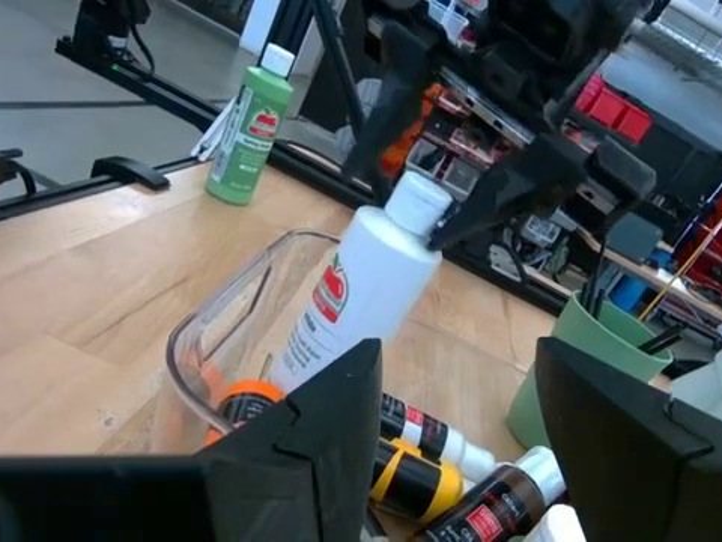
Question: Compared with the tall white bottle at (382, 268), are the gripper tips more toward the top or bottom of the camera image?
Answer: Bottom

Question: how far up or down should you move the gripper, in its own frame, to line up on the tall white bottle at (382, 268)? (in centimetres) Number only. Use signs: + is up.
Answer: -2.9

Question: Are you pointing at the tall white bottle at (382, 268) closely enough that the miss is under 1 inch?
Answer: No

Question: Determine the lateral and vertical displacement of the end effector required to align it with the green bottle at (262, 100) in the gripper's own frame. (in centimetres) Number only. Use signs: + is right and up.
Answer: -15.4, 4.8

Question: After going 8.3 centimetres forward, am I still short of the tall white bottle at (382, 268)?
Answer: Yes

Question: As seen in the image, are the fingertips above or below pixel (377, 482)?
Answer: Above

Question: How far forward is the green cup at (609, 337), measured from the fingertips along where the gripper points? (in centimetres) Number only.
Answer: 20.9

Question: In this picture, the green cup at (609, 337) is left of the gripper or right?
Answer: right

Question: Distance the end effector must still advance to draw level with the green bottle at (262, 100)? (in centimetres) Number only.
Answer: 40.2

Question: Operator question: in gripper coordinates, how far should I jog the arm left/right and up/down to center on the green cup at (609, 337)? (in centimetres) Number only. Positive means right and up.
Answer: 12.8, -10.6

